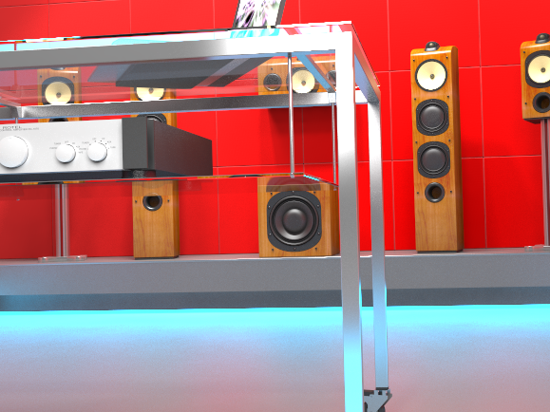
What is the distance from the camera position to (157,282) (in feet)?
13.4

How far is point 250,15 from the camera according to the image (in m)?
1.63

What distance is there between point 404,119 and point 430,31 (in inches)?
19.9

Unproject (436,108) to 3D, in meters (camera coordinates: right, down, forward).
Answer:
(0.79, -0.48, 4.08)

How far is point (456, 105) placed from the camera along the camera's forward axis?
417 centimetres

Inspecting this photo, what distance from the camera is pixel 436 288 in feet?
12.5

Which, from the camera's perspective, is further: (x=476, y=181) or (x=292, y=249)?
(x=476, y=181)

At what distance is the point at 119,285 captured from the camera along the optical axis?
4114mm

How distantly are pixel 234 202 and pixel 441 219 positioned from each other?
4.22ft

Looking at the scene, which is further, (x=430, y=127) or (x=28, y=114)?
(x=430, y=127)

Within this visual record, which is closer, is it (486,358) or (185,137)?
(185,137)

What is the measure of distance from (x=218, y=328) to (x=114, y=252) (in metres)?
1.74

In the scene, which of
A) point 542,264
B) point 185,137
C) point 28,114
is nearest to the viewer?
point 185,137

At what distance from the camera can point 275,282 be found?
3.96 meters

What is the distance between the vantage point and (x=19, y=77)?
1551 millimetres

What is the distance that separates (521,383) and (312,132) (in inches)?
113

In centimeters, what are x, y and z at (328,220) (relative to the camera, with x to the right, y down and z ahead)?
(26, 7, 410)

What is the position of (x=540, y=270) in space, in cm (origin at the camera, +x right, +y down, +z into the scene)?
(120, 29, 373)

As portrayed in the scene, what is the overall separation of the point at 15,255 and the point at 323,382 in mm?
3352

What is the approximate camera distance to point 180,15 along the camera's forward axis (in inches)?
193

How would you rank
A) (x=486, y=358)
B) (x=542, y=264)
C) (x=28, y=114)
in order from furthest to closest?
1. (x=542, y=264)
2. (x=486, y=358)
3. (x=28, y=114)

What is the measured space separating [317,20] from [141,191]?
11.1 feet

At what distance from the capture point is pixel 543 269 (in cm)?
372
